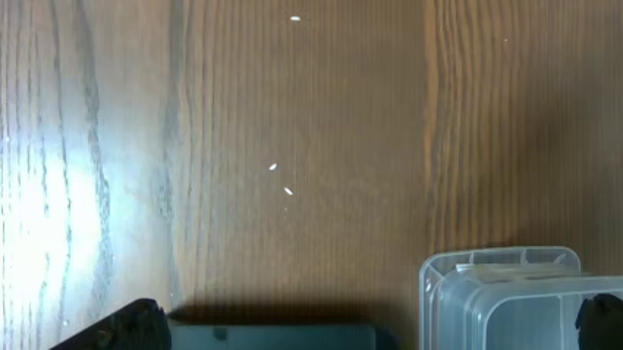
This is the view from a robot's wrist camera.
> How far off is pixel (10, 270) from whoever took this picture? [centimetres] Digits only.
35
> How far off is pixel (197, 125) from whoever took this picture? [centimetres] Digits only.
36
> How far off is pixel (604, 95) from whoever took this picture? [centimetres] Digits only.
39
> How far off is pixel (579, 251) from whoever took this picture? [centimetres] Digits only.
39
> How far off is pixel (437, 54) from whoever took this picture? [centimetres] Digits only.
38
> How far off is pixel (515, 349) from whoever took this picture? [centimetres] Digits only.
38
